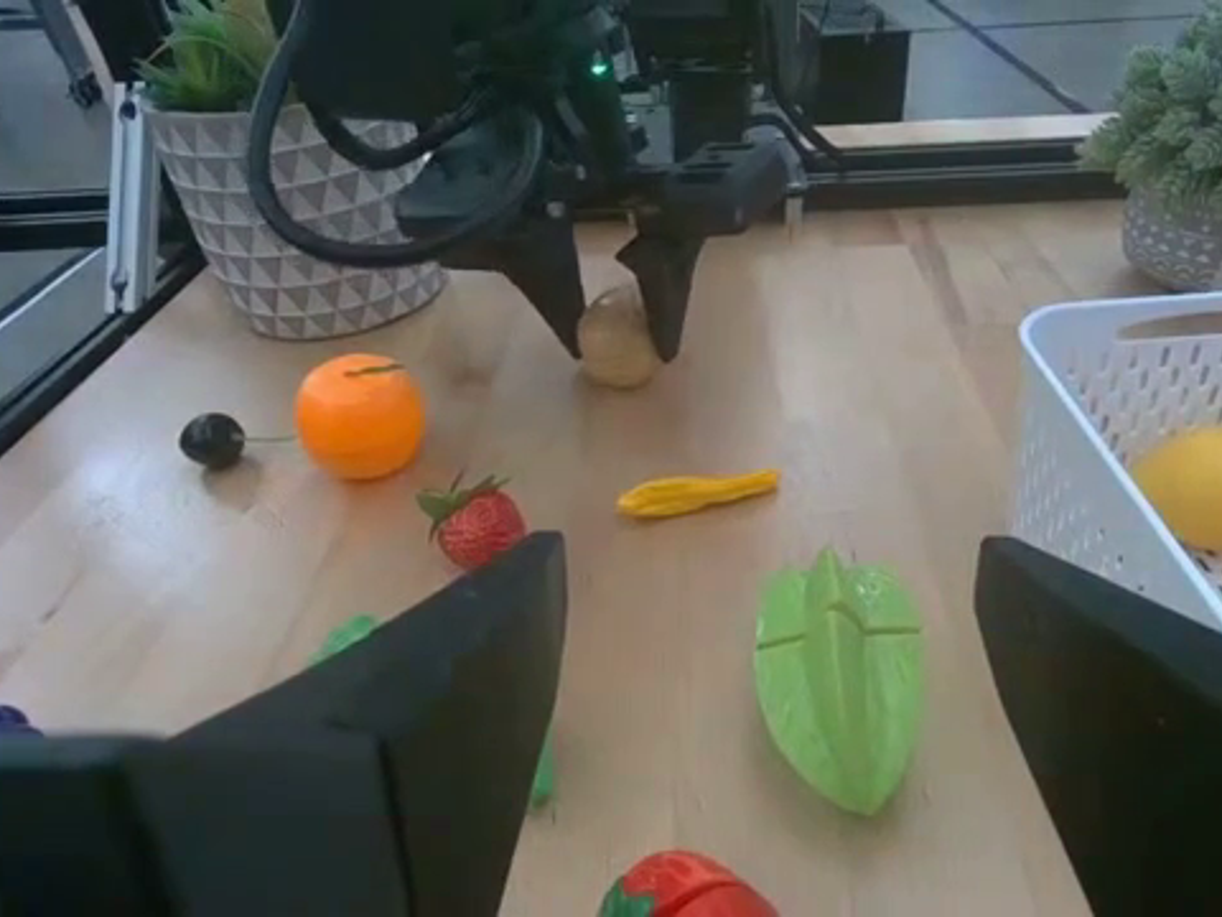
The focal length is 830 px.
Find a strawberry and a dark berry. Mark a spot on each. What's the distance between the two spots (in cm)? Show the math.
Strawberry: pixel (474, 520), depth ~ 30.1 cm
Dark berry: pixel (212, 439), depth ~ 36.7 cm
Difference in the image plane ~ 13.8 cm
Depth difference = 36.7 - 30.1 = 6.6 cm
Total distance = sqrt(difference in the image plane**2 + depth difference**2) = sqrt(13.8**2 + 6.6**2) = 15.3 cm
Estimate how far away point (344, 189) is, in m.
0.42
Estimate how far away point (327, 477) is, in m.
0.37
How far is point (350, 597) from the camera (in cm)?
30.9
